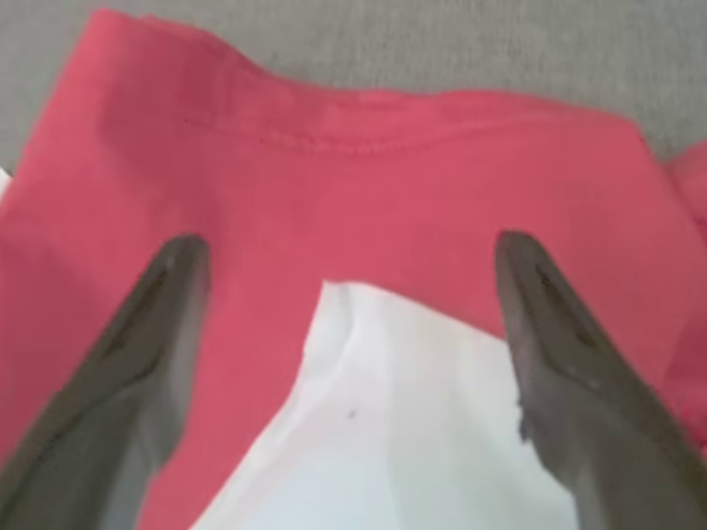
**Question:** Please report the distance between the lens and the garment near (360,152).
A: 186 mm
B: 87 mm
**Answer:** A: 186 mm

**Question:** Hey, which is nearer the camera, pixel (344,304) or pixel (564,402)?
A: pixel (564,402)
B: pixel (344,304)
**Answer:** A: pixel (564,402)

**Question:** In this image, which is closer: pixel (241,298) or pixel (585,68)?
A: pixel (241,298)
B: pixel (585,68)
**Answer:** A: pixel (241,298)

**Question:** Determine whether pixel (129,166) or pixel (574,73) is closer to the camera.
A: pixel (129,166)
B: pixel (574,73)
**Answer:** A: pixel (129,166)

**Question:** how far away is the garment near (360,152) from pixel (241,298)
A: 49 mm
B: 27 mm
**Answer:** A: 49 mm

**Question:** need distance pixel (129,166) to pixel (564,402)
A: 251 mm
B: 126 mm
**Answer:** B: 126 mm

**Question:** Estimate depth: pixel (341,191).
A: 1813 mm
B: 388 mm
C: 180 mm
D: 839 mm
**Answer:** C: 180 mm

